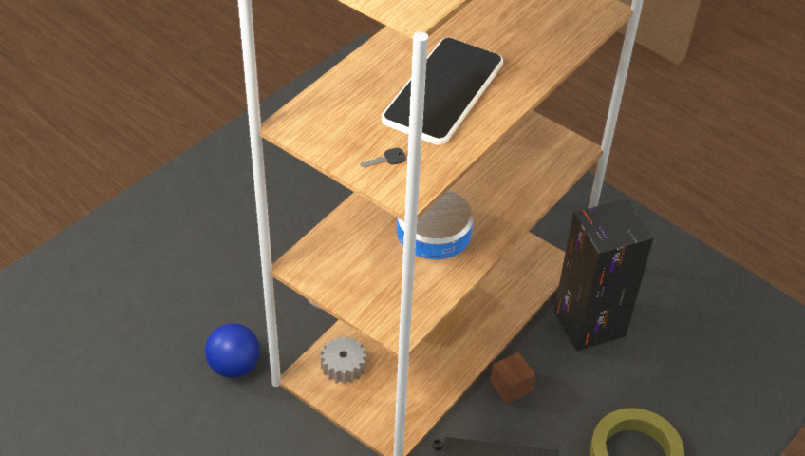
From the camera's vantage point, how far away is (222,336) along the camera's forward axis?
1445mm

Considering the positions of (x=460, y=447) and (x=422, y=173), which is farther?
(x=460, y=447)

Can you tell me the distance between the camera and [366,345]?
1.51m

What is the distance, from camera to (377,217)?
54.14 inches

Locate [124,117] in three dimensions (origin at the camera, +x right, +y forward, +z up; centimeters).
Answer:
(-72.2, 312.5, 28.8)

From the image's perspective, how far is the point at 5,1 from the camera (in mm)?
3430

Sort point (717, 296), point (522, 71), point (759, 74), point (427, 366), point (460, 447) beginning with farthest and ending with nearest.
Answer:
1. point (759, 74)
2. point (717, 296)
3. point (427, 366)
4. point (460, 447)
5. point (522, 71)

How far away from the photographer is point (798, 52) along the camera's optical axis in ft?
11.11

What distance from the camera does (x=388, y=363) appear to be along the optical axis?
1498mm

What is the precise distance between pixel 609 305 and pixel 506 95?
0.39 m

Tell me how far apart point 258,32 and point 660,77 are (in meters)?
1.12

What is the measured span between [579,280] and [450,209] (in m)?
0.22

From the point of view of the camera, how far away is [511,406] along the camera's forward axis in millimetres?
1469

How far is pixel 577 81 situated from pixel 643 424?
1.95 m

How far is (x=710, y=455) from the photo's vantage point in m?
1.43

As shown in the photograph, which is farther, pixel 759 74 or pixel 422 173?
pixel 759 74

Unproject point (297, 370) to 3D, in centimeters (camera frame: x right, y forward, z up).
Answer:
(-13.0, 148.6, -17.7)
